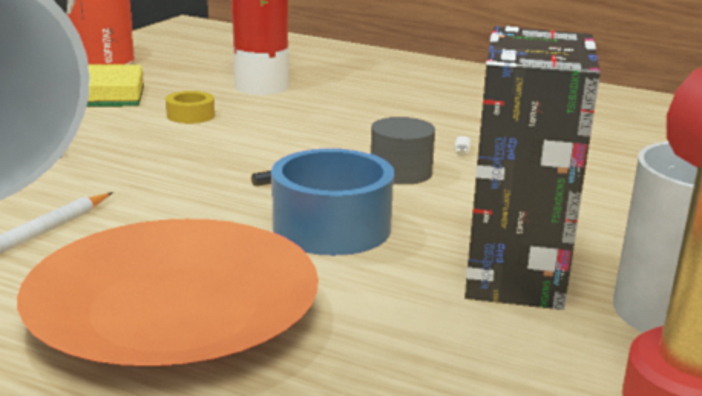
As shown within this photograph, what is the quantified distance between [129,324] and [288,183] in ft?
0.519

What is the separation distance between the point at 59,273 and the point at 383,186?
22.9 centimetres

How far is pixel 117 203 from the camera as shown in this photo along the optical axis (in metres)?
0.727

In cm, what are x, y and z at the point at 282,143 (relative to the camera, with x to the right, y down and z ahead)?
(-6.4, -5.1, 85.8)

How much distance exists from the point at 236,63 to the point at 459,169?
1.011ft

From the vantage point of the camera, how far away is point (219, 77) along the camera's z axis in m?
1.043

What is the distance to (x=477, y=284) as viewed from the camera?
0.595 metres

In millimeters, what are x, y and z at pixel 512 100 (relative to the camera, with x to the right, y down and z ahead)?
(97, -58, 540)

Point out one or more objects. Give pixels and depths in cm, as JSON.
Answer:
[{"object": "jar", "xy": [104, 17], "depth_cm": 102.3}, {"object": "box", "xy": [531, 165], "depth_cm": 55.4}]

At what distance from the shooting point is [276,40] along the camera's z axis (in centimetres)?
97.2

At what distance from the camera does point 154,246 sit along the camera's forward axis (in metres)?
0.635

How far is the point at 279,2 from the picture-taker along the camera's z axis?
95.9 centimetres

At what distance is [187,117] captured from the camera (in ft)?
2.941

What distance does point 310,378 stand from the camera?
1.695 feet
